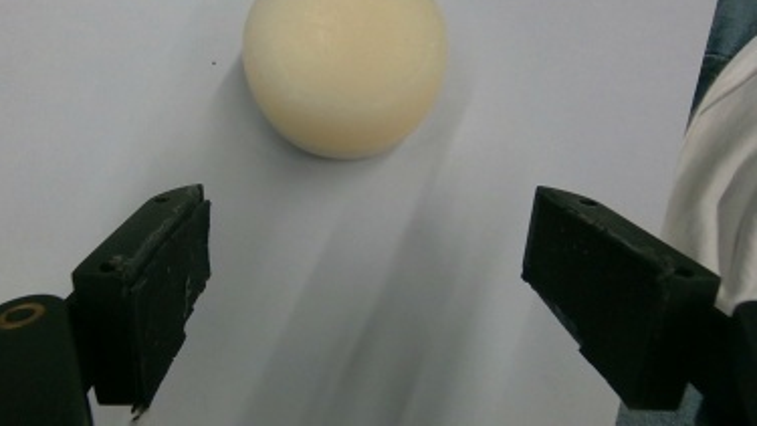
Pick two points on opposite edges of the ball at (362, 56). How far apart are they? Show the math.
Real span ≈ 6.2 cm
Opposite edges: (243, 56), (445, 56)
Apparent span = 445 - 243 = 202 px
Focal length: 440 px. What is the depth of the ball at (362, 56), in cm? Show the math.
Depth = focal length * real span / apparent span = 440 * 6.2 / 202 = 13.5 cm
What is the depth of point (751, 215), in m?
0.225
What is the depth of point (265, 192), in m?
0.155
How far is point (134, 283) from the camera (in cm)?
6.6
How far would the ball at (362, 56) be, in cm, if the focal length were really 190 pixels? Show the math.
Depth = focal length * real span / apparent span = 190 * 6.2 / 202 = 5.8 cm
